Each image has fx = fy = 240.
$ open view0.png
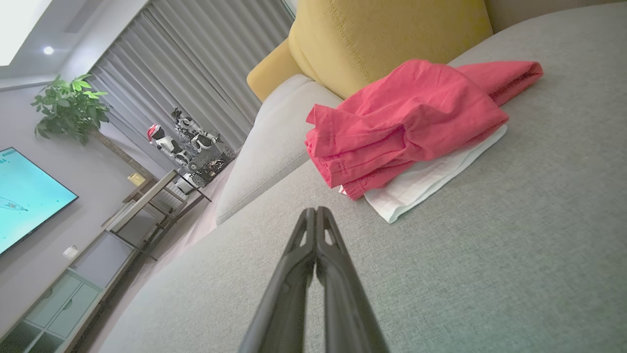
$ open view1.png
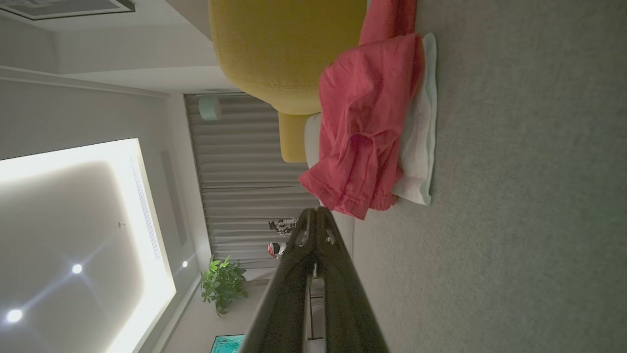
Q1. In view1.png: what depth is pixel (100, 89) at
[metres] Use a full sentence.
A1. The distance between the lens and pixel (100, 89) is 2.21 meters.

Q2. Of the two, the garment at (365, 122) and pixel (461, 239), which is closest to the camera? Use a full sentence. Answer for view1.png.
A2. From the camera's viewpoint, the closer of the garment at (365, 122) and pixel (461, 239) is pixel (461, 239).

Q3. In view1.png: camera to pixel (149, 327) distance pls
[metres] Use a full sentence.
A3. The camera sees pixel (149, 327) at a depth of 2.96 meters.

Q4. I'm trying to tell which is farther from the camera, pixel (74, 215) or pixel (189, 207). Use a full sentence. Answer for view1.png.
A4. Of the pair pixel (74, 215) and pixel (189, 207), the one farther out is pixel (189, 207).

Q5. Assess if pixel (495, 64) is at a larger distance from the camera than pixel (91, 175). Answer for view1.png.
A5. no

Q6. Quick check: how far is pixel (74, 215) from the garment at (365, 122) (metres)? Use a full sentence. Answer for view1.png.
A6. Pixel (74, 215) and the garment at (365, 122) are 2.86 meters apart.

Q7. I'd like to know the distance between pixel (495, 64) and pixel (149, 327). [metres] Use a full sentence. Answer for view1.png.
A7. Measured in 3D, the distance from pixel (495, 64) to pixel (149, 327) is 3.95 meters.

